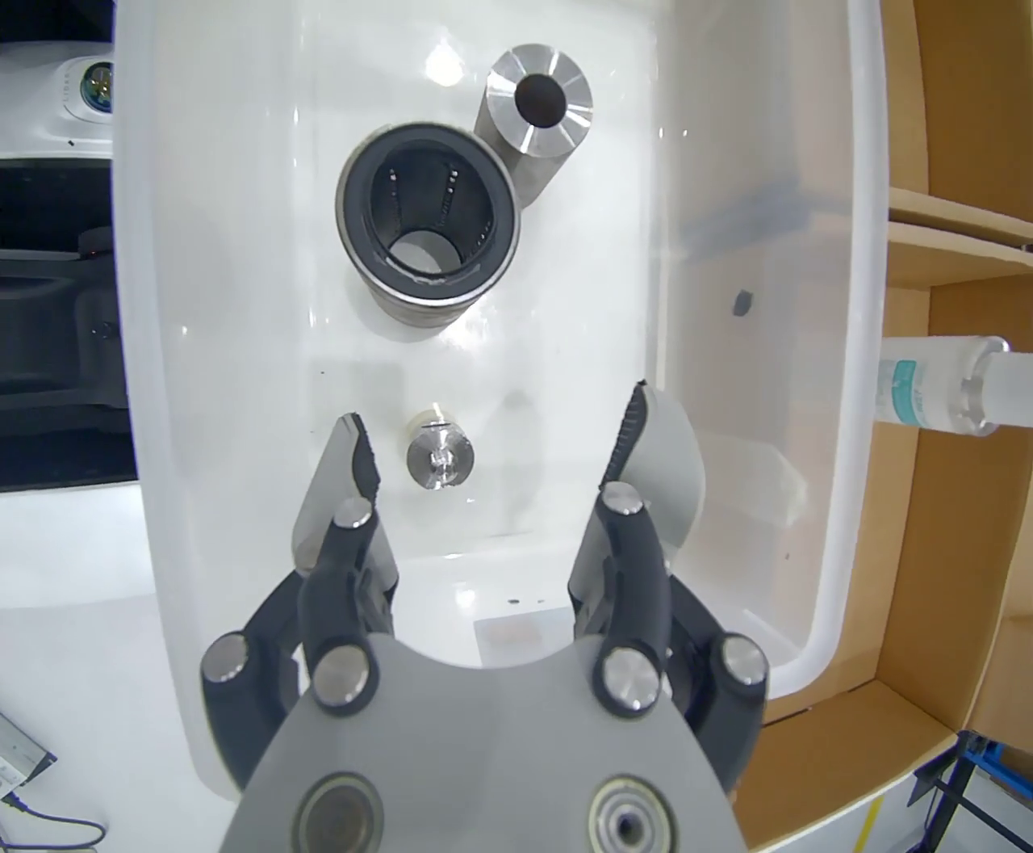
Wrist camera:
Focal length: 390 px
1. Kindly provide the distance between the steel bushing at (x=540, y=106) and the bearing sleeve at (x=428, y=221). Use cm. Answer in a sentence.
The vector from the steel bushing to the bearing sleeve has a length of 5.9 centimeters.
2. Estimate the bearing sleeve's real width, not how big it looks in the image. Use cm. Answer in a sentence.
The real-world width of the bearing sleeve is close to 5.1 centimeters.
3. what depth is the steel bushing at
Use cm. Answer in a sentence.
The depth of the steel bushing is 13.0 centimeters.
